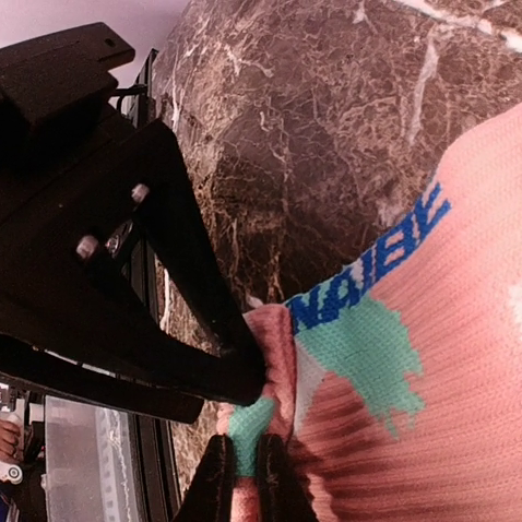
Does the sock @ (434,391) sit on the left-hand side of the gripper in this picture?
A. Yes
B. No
B
